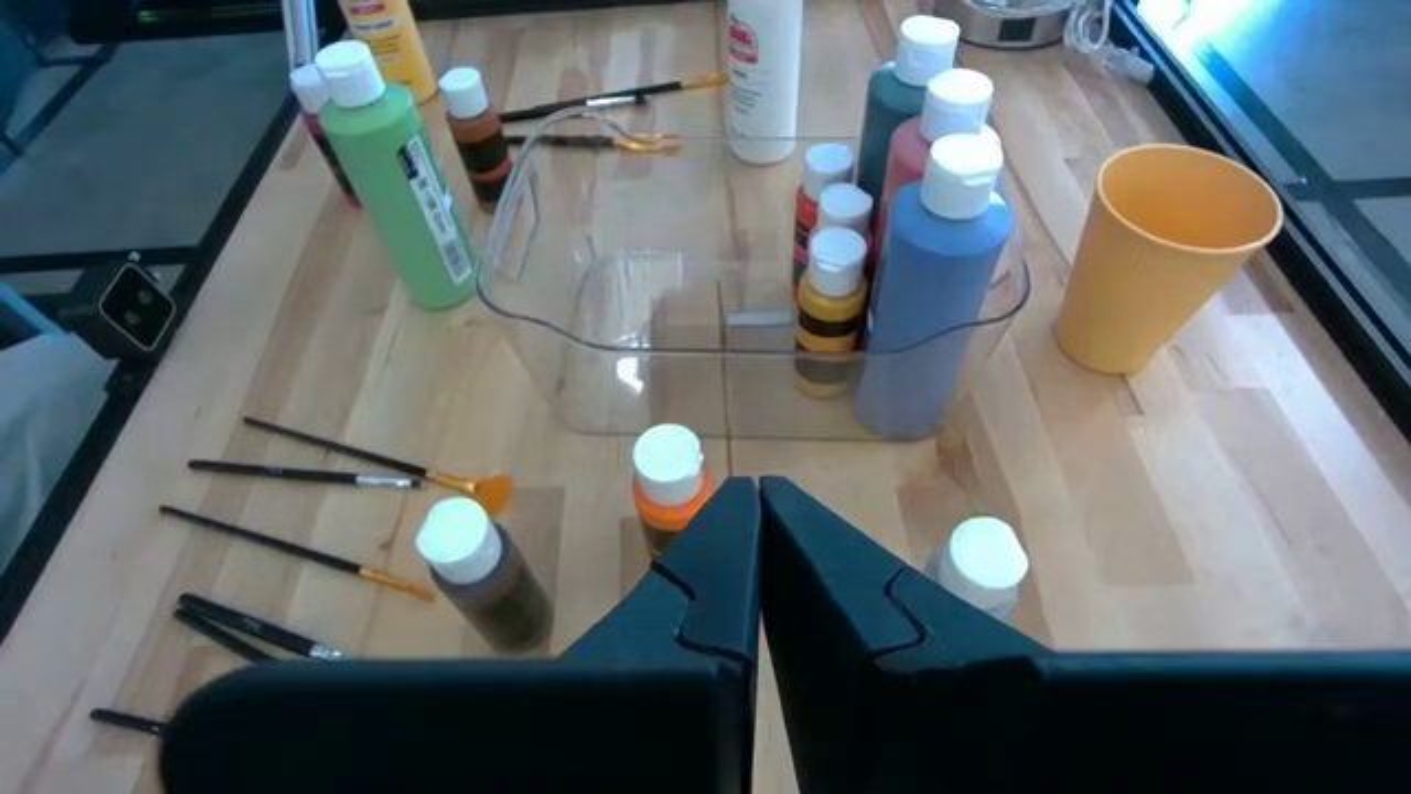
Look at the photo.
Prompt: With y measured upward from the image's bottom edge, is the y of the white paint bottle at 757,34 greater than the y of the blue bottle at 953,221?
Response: Yes.

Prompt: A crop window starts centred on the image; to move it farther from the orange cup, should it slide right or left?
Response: Left.

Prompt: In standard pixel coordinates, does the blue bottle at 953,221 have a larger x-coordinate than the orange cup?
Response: No.

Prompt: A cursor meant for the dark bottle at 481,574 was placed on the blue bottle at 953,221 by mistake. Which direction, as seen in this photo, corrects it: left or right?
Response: Left.

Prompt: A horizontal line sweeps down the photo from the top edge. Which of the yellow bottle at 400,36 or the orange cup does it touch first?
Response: The yellow bottle.

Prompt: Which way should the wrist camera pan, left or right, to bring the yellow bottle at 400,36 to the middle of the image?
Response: Left.

